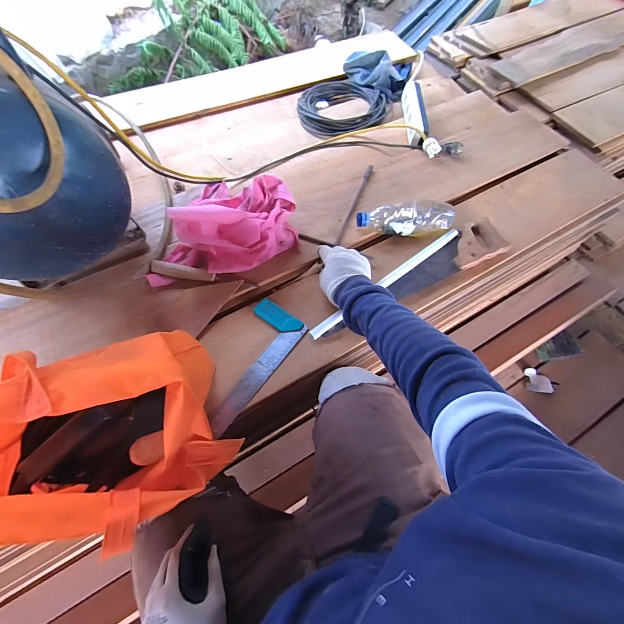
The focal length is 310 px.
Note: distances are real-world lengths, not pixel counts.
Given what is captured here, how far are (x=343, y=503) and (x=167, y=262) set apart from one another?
0.54 meters

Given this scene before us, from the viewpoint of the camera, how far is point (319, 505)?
463 mm

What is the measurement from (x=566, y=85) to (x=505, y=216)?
0.88m

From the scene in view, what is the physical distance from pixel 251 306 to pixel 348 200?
0.37m

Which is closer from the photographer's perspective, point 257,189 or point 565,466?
point 565,466

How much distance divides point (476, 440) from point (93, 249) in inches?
25.42

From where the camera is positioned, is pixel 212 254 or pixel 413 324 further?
pixel 212 254

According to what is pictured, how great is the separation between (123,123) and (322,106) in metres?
0.63

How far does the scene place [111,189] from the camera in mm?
519

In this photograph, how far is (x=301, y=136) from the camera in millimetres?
980

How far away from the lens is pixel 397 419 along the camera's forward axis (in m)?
0.50

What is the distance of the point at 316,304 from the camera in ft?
2.16

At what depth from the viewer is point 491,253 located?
0.71m

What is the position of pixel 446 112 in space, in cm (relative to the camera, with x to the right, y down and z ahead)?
(45.4, -67.3, 106.2)

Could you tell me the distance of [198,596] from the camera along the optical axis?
0.35 meters

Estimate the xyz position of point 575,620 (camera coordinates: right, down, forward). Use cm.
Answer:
(13.3, 15.6, 15.9)

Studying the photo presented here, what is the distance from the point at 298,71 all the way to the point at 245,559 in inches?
61.24

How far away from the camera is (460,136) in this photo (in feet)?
3.15

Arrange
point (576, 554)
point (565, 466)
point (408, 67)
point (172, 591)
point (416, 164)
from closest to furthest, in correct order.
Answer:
point (576, 554) → point (565, 466) → point (172, 591) → point (416, 164) → point (408, 67)

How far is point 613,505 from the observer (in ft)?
0.64

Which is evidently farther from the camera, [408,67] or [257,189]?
[408,67]

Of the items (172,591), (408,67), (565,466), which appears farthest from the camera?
(408,67)

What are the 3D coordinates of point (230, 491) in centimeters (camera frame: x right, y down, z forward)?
(-13.2, 29.2, 51.1)
